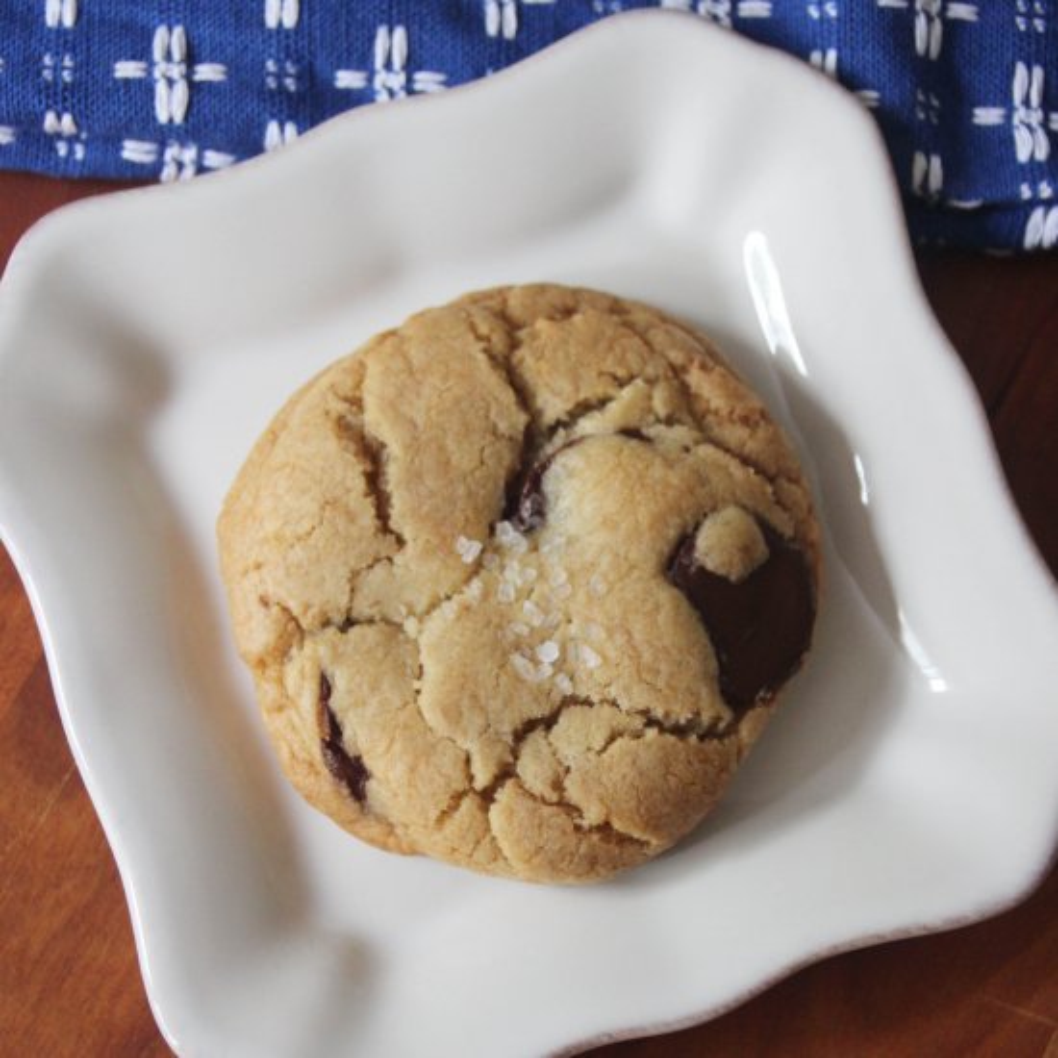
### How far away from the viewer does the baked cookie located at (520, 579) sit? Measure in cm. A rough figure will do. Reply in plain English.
The camera sees the baked cookie located at (520, 579) at a depth of 30 cm.

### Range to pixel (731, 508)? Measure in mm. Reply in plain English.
From where the picture was taken, pixel (731, 508) is about 305 mm away.

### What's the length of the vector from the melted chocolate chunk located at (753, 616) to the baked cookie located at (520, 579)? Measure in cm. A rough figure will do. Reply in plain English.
The distance separating the melted chocolate chunk located at (753, 616) and the baked cookie located at (520, 579) is roughly 3 cm.

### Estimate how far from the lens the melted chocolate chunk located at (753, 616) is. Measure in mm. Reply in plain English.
Along the camera's viewing axis, the melted chocolate chunk located at (753, 616) is 304 mm out.

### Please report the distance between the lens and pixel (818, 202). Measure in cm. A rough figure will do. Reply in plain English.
The depth of pixel (818, 202) is 33 cm.

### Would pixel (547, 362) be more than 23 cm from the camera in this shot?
Yes

